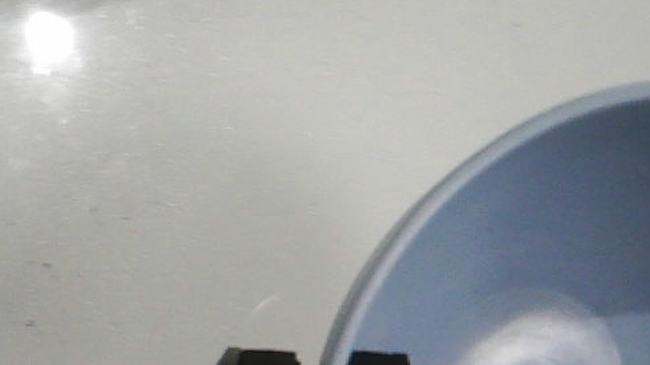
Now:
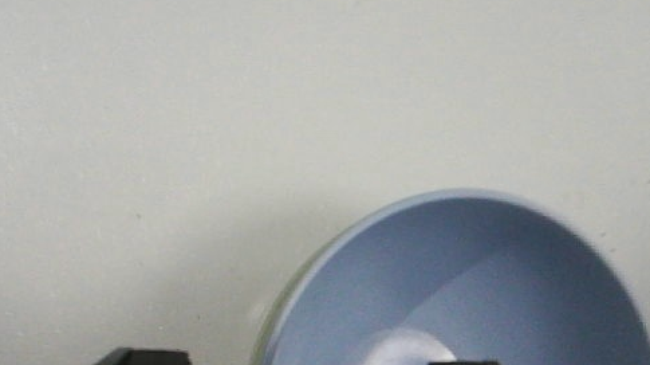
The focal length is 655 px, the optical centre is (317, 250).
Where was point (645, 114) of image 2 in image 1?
out of view
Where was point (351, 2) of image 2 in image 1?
out of view
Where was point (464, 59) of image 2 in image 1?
out of view
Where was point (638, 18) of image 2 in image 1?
out of view
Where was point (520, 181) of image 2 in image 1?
out of view
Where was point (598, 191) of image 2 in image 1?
out of view
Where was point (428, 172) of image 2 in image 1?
out of view
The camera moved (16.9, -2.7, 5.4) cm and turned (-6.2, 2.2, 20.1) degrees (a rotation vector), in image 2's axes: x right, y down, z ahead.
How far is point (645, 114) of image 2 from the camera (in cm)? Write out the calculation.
In image 1: out of view, so can't triangulate
Estimated depth ≈ 28.6 cm
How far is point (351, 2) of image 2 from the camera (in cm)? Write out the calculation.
In image 1: out of view, so can't triangulate
Estimated depth ≈ 26.7 cm
